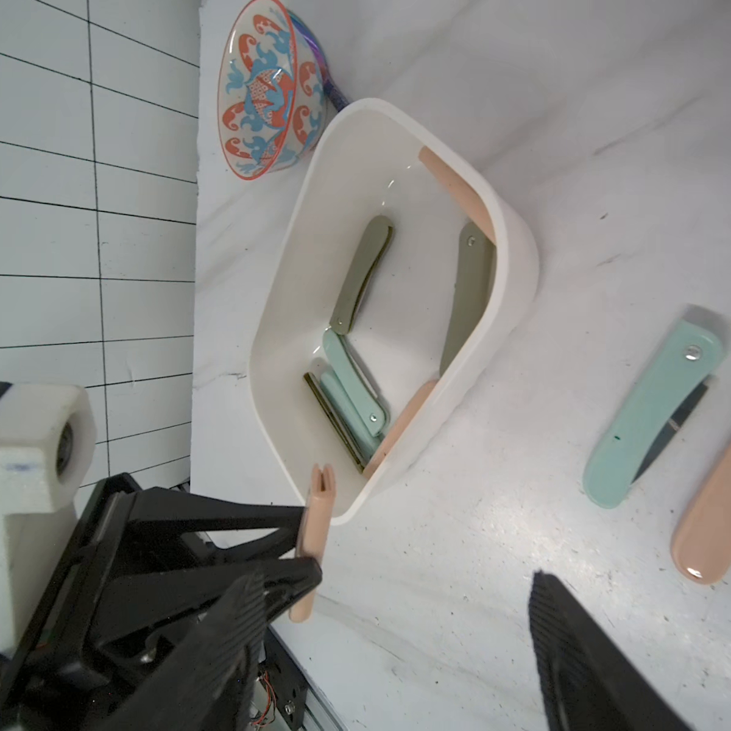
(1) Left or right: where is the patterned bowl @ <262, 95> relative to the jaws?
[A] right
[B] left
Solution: B
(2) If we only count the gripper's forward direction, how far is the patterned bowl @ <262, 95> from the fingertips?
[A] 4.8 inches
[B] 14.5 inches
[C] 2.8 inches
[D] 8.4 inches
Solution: B
